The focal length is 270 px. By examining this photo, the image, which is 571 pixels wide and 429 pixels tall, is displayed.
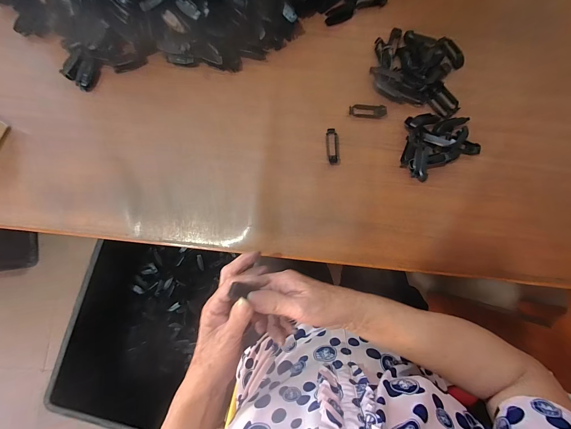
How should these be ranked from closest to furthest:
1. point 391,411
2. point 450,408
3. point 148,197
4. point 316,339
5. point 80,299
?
point 391,411 < point 450,408 < point 316,339 < point 148,197 < point 80,299

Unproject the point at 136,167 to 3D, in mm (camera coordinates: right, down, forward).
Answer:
(-233, -73, 428)

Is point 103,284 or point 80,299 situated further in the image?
point 103,284

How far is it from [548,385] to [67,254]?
53.39 inches

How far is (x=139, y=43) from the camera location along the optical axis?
423 mm

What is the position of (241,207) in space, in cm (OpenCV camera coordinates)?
(-6.7, -1.0, 41.9)

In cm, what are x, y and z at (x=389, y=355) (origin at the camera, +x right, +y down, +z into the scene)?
(13.9, 18.8, 36.6)

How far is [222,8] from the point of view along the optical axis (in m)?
0.40

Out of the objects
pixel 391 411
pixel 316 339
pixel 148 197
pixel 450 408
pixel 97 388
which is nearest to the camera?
pixel 391 411

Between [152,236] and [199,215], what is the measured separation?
7.5 cm

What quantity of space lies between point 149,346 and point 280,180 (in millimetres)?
841

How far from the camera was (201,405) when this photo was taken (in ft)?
0.98

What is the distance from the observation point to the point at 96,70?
1.428 ft

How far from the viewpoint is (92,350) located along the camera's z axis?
93.2 centimetres

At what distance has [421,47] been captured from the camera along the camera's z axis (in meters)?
0.44

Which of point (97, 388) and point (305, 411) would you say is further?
point (97, 388)

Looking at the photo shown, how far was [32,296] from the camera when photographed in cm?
106.3

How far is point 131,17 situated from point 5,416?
167.5cm

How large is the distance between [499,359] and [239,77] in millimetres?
509

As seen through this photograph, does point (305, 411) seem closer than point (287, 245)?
Yes

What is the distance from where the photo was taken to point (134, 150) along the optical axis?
43.1 centimetres

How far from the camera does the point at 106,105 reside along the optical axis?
0.44 metres

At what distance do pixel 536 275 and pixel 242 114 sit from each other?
1.696 feet
